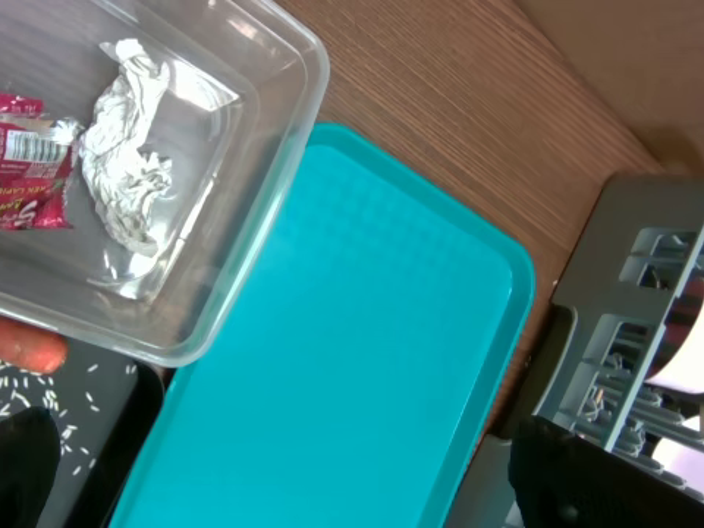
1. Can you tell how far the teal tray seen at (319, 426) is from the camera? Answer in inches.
approximately 15.5 in
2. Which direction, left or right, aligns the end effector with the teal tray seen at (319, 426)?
right
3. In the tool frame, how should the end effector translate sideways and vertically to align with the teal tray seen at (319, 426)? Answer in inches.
right by 1.1 in; down by 8.7 in
